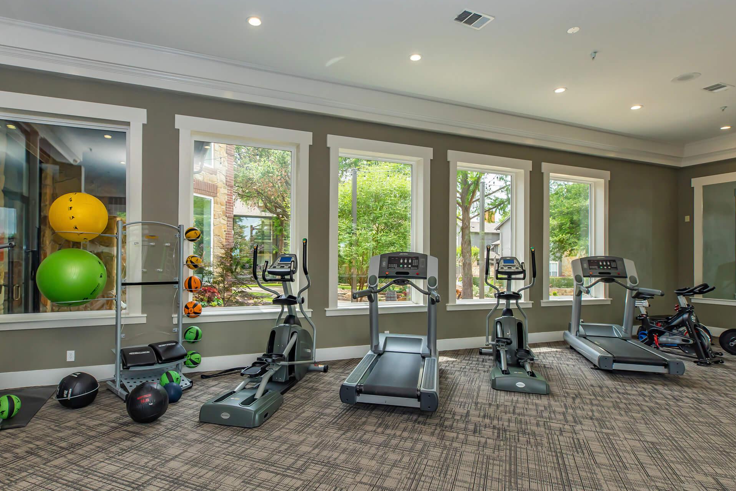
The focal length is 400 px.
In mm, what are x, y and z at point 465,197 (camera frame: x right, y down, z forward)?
(1430, -715, 6160)

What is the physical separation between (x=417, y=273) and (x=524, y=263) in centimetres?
266

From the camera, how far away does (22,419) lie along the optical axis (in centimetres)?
277

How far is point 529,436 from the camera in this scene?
2967mm

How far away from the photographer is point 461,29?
385 cm

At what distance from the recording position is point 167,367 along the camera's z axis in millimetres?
3632

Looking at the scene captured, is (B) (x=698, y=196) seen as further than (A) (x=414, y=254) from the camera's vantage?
Yes

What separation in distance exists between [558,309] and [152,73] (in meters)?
6.42

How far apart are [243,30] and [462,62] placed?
91.2 inches

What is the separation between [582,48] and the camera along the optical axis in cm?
428

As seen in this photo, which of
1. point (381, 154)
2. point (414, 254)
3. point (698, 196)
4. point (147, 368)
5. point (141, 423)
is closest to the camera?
point (141, 423)

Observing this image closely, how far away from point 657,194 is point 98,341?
8918 mm

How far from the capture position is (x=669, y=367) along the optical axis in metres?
4.56

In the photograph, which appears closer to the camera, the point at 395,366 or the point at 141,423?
the point at 141,423

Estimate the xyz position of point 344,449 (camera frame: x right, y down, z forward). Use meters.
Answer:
(-0.16, 1.37, 2.62)

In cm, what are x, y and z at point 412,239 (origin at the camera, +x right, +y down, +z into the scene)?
(59, -8, 562)

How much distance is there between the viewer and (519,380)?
398cm

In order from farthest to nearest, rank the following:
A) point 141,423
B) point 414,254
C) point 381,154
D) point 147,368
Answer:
point 381,154 → point 414,254 → point 147,368 → point 141,423

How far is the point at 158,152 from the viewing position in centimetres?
408

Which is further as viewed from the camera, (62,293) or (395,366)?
(395,366)

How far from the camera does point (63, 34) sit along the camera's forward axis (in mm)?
3600

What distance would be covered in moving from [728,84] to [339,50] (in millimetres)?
4667

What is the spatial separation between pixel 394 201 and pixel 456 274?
1.38 meters
